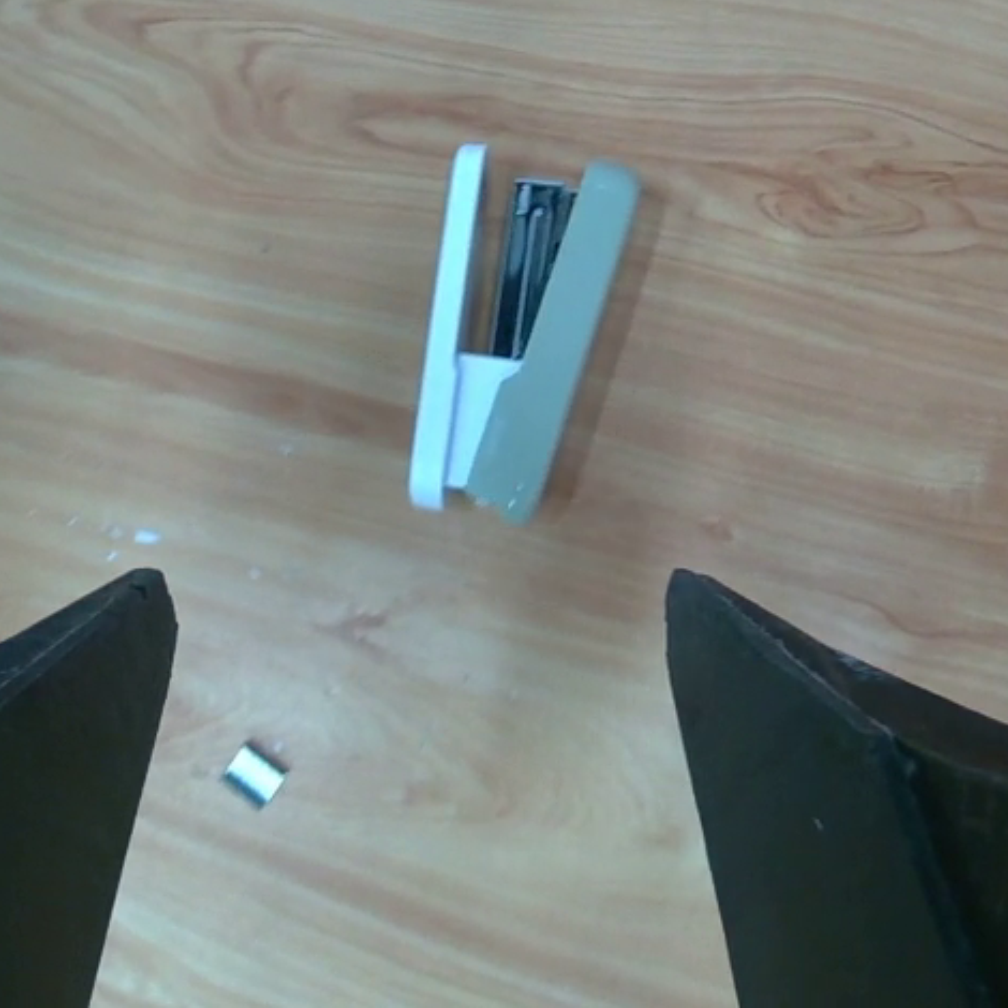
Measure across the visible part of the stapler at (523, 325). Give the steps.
Actual span: about 9.5 cm
Edge pixels: (497, 509), (545, 178)
Span in the image = sqrt((545 - 497)^2 + (509 - 178)^2) = 334 px
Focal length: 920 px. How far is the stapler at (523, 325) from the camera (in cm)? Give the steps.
Distance from the camera = focal length * actual span / span in the image = 920 * 9.5 / 334 = 26.2 cm
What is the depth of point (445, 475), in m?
0.26
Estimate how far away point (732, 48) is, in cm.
27.4
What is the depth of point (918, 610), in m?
0.26
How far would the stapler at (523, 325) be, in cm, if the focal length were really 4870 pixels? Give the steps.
Distance from the camera = focal length * actual span / span in the image = 4870 * 9.5 / 334 = 138.5 cm
